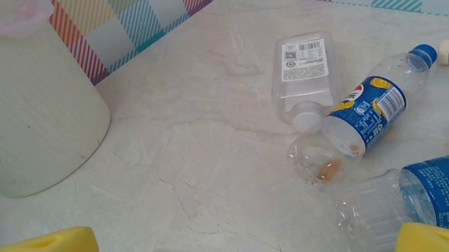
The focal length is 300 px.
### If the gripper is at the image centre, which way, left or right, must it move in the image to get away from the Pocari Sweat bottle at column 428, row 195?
left

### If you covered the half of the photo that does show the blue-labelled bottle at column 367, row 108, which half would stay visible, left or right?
left

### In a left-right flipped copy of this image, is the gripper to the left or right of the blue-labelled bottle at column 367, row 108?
right

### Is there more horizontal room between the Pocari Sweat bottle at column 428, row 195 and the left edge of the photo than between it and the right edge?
yes

